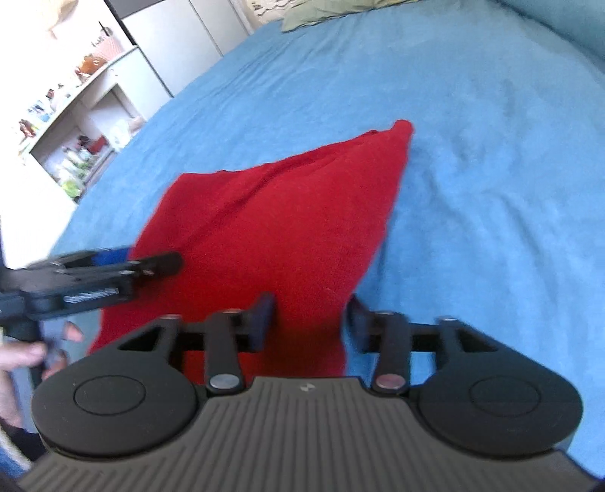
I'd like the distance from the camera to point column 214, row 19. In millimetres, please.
1211
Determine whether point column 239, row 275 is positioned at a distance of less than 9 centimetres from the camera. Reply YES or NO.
NO
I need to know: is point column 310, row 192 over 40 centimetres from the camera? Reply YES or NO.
NO
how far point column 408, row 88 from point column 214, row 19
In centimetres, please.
157
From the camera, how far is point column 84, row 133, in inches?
39
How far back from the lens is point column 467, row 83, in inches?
11
